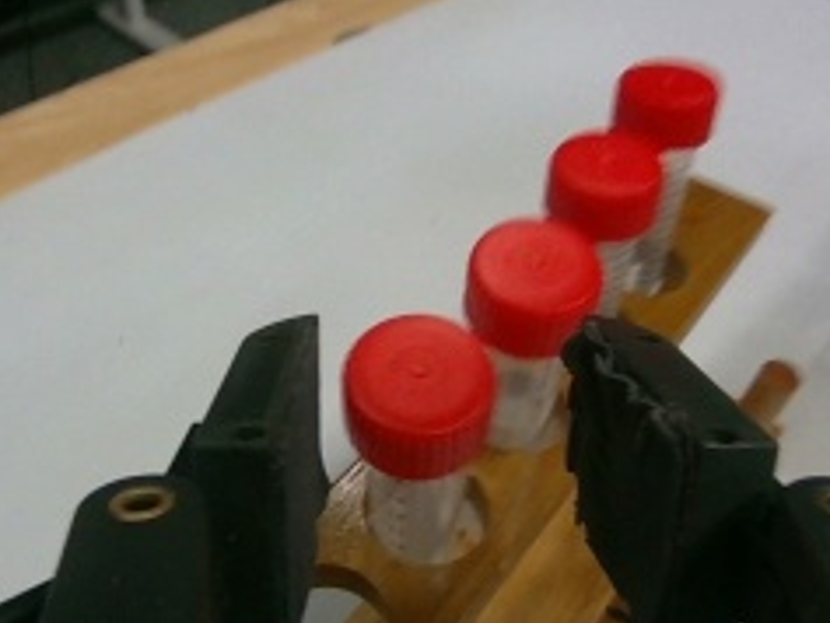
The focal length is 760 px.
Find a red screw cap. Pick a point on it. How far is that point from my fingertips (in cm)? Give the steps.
Where the fingertips would meet: at (442, 405), depth ≈ 11.4 cm
Red screw cap: at (604, 194), depth ≈ 13.1 cm
Ahead = object depth − fingertip depth = 13.1 − 11.4 = 1.7 cm
Right of the fingertips ≈ 2.9 cm
Down from the fingertips ≈ -3.5 cm
Total distance = √(ahead² + right² + down²) = √(1.7² + 2.9² + (-3.5)²) = 4.9 cm
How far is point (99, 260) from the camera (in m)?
0.310
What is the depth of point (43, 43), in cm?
170.8
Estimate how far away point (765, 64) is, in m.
0.443
